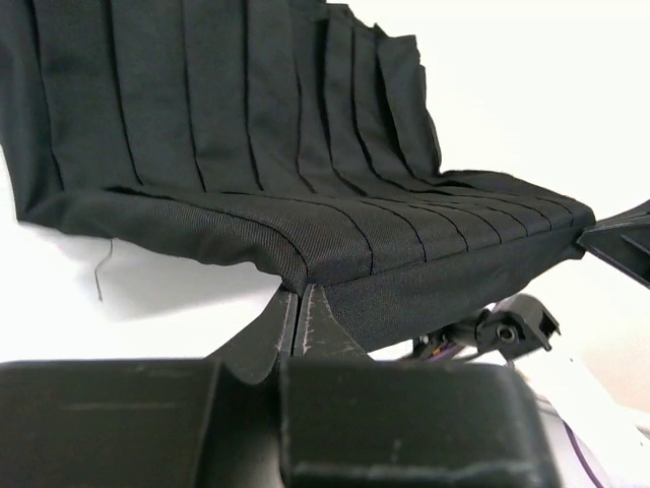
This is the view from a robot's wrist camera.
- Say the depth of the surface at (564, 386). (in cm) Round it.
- 49 cm
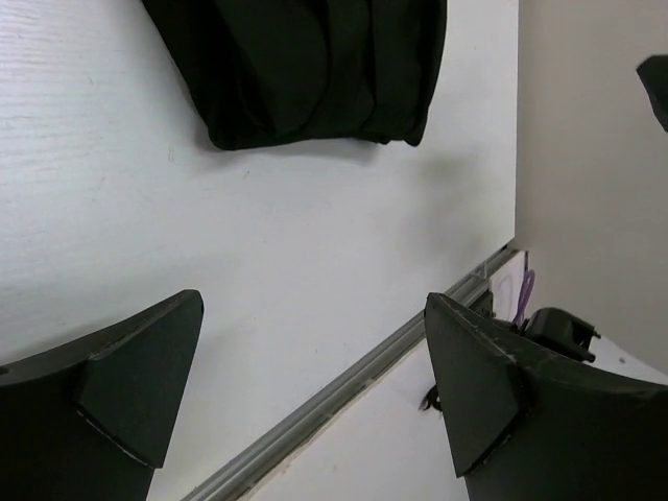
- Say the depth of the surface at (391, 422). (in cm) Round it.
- 44 cm
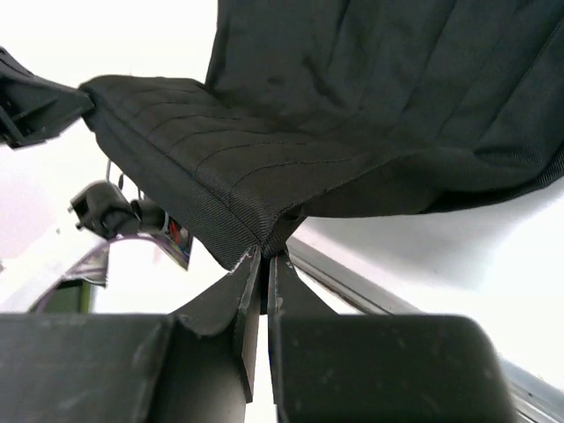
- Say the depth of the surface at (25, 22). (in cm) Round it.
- 62 cm
